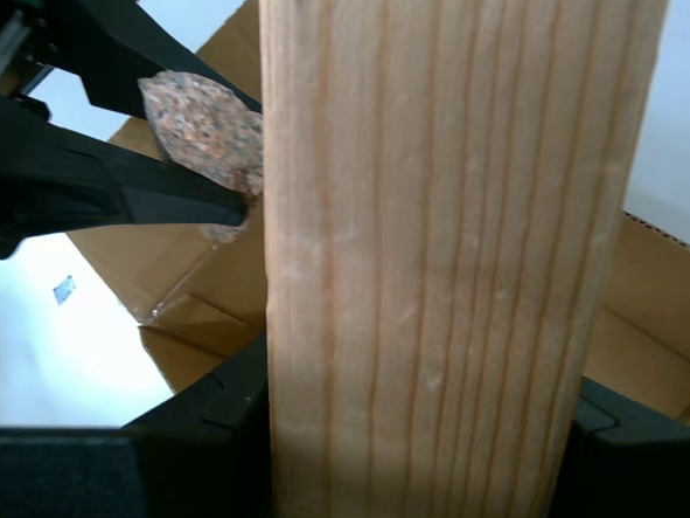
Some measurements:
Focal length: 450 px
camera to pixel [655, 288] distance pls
212 mm
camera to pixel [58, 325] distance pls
458 mm
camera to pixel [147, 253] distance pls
245 mm
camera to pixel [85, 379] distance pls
422 mm
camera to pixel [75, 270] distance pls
474 mm
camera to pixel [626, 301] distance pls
240 mm
